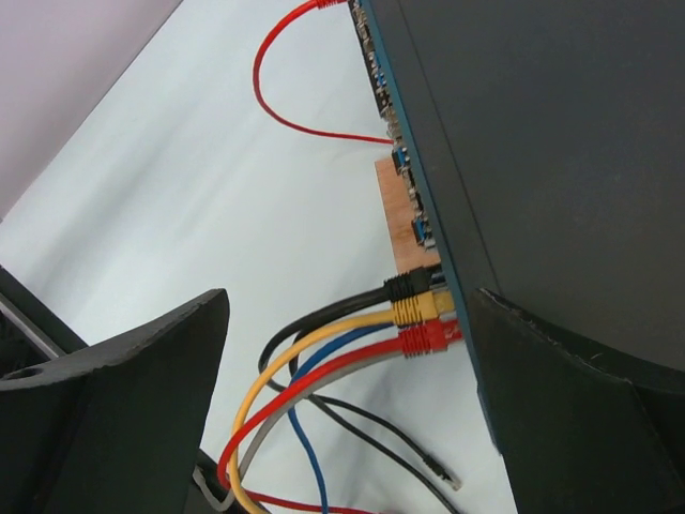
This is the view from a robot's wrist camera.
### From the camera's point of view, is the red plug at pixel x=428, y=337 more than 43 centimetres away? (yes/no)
no

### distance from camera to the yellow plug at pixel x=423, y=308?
20.8 centimetres

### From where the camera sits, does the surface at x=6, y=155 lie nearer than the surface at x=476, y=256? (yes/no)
no

